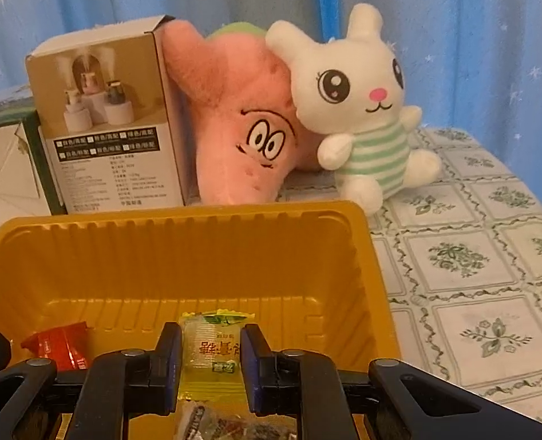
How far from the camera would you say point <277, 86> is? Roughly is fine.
15 inches

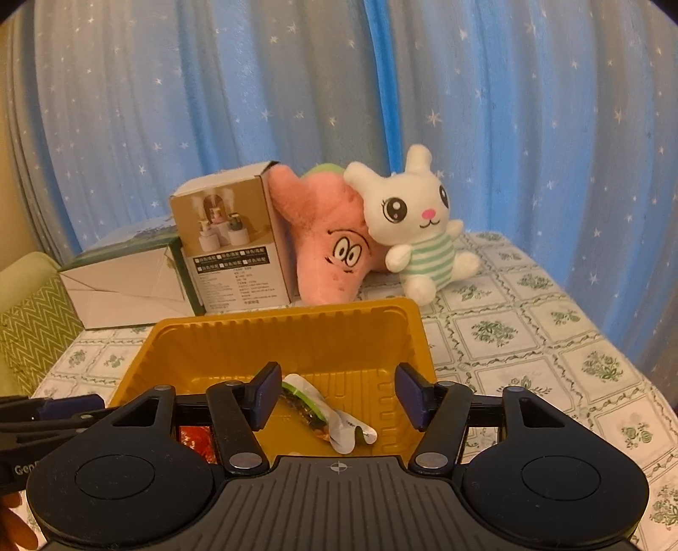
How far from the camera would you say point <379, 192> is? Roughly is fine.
14 inches

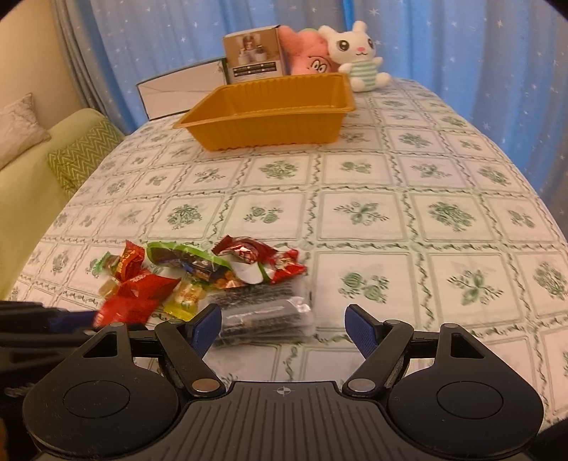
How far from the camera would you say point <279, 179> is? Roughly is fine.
13 inches

